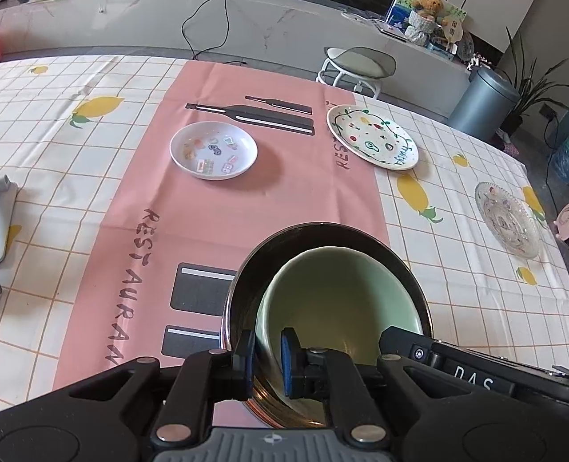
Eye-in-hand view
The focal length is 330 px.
Question: Find the distance between the surface at (270, 181) and the camera. No need to be exact. Reply in plain English.
Answer: Close to 35cm.

Question: Guess how far the surface at (503, 87) is from the lens. No need to be exact. Reply in plain English.
Answer: Its depth is about 116cm.

Question: Distance of the surface at (503, 87) relative to the surface at (100, 64)? No need to be exact. Reply in plain English.
Answer: Approximately 153cm.

Question: Give me the direct distance from the surface at (270, 181) to the surface at (110, 165). No need to be exact. Reply in plain English.
Answer: Around 17cm.

